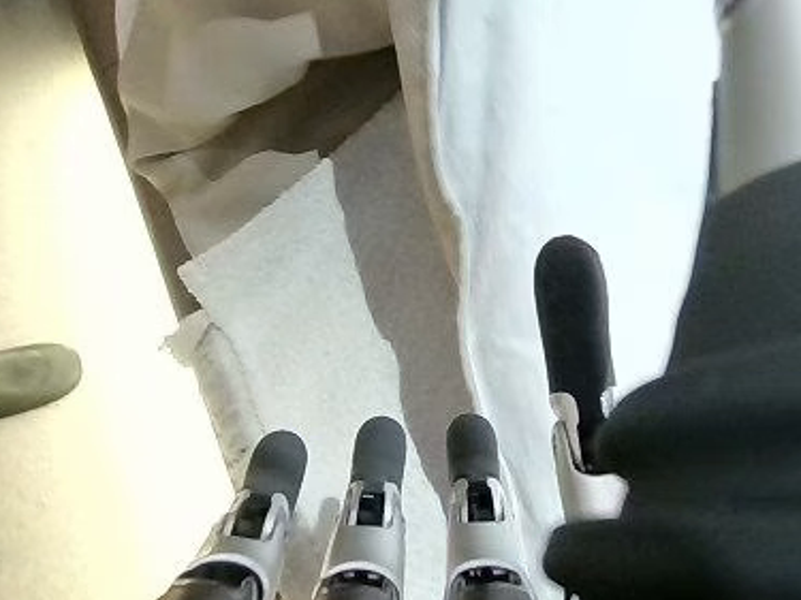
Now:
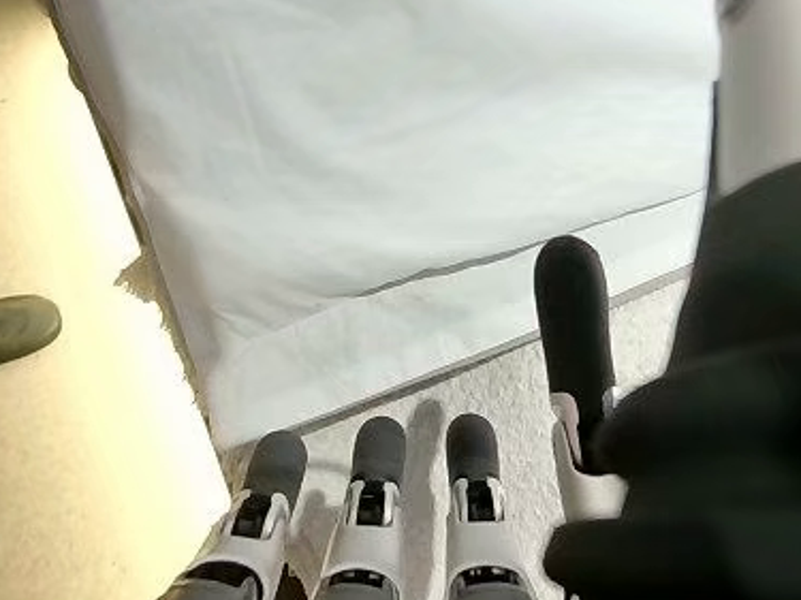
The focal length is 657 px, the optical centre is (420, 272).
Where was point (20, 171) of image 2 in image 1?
[46, 217]
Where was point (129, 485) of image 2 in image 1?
[147, 543]
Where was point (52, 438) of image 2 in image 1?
[71, 492]
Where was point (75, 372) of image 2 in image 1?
[96, 424]
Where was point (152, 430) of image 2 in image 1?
[171, 486]
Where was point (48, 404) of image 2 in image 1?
[67, 455]
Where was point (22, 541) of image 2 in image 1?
[39, 599]
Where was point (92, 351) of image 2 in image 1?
[113, 403]
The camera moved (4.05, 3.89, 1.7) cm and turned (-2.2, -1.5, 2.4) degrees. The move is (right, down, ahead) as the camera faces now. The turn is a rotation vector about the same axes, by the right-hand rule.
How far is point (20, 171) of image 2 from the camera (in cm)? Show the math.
Match in image 1: (46, 217)
Lens distortion: small
Corrected for the turn = (46, 217) rotated by (2.2, 1.5, -2.4) degrees = (65, 208)
Parallax in x = 65 - 20 = 45 px
Pixels from centre = 65 - 420 = -355 px
Depth = (focal length * move right - pixels from centre * move ahead) / parallax = (657 * 4.05 - (-355) * 1.7) / 45 = (2660.85 - (-603.5)) / 45 = 3264.35 / 45 = 72.5 cm
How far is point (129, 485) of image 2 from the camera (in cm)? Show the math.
Match in image 1: (147, 543)
Lens distortion: small
Corrected for the turn = (147, 543) rotated by (2.2, 1.5, -2.4) degrees = (182, 522)
Parallax in x = 182 - 129 = 53 px
Pixels from centre = 182 - 420 = -238 px
Depth = (focal length * move right - pixels from centre * move ahead) / parallax = (657 * 4.05 - (-238) * 1.7) / 53 = (2660.85 - (-404.6)) / 53 = 3065.45 / 53 = 57.8 cm
